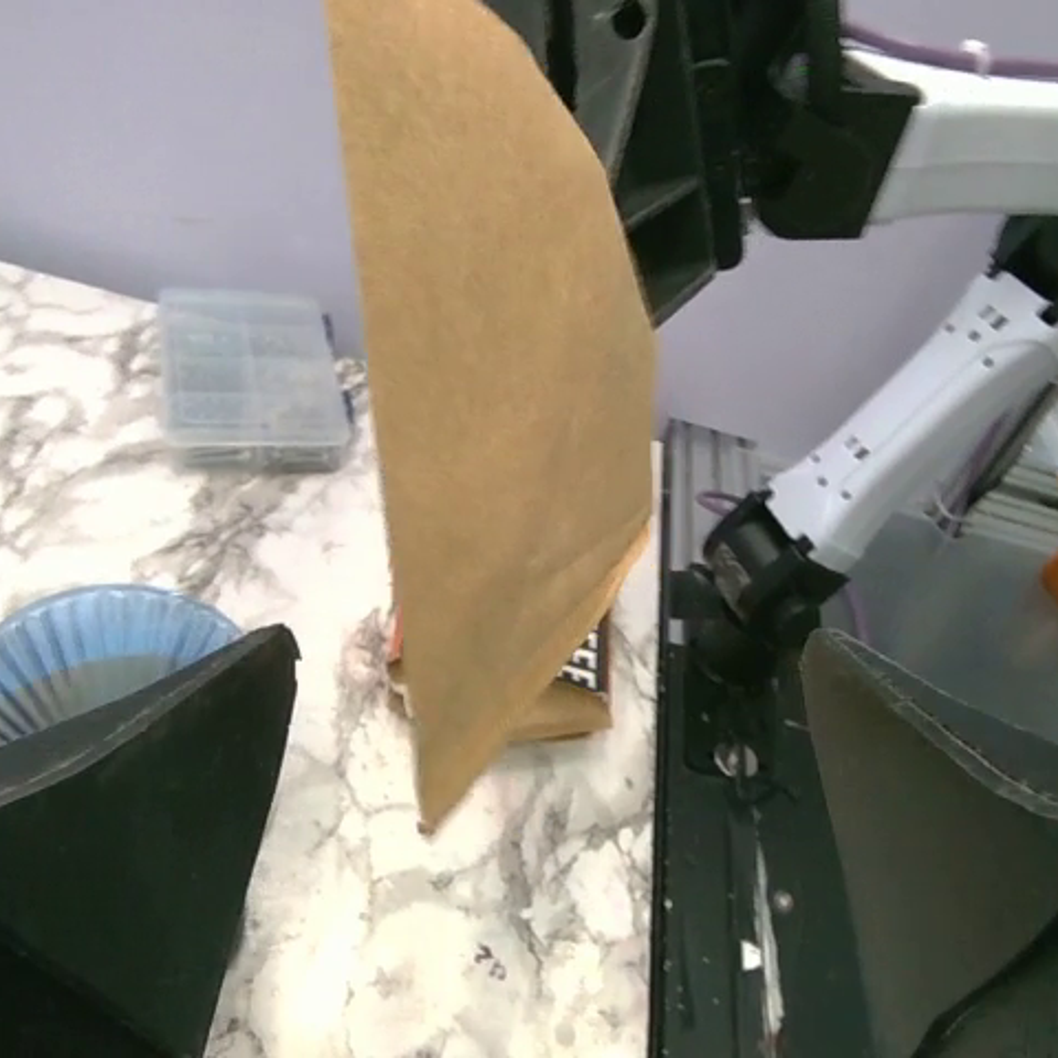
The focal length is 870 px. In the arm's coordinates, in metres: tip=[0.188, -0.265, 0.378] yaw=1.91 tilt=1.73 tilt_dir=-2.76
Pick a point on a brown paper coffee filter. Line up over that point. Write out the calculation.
Brown paper coffee filter: pixel (508, 336)
Where the gripper would land: (536, 685)
Error right in the picture ~ -0.016 m
Error up in the picture ~ 0.014 m
Picture right, in the arm's axes = (cos(yaw), sin(yaw)) = (cos(1.91), sin(1.91)) = (-0.333, 0.943)
Picture up, in the arm's axes = (-sin(yaw), cos(yaw)) = (-0.943, -0.333)
Move = error right * picture right + error up * picture up = -0.016 * (-0.333, 0.943) + 0.014 * (-0.943, -0.333) = (-0.008, -0.020) m
Target = tip + move = (0.188, -0.265) + (-0.008, -0.020) = (0.180, -0.285) m
Distance to move = sqrt((-0.008)**2 + (-0.020)**2) = 0.022 m
Lined up before the move (within 0.02 m)? 0.022 >= 0.02, so no
